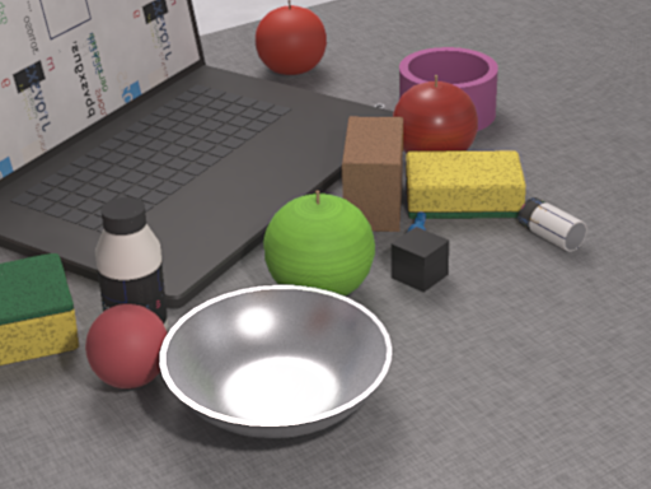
### What's the length of the vector from the bottle at <130, 259> to the cube at <420, 259> (m)? Reply in plain English.
I'd say 0.220 m.

### Which of the bottle at <130, 259> and the battery at <552, 224> is at the greater distance from the camera? Reply in plain English.
The more distant is the battery.

### Please give distance of the battery at <552, 224> from the spot at <298, 191>. Give it in m. Reply in plain English.
That's roughly 0.215 m.

### What's the range from the camera to the cube at <420, 259> (m)? Reply in plain English.
It's 0.969 m away.

### Compare the depth of the spot at <15, 325> and the spot at <219, 143>. Which is farther? Reply in plain English.
It's the spot at <219, 143>.

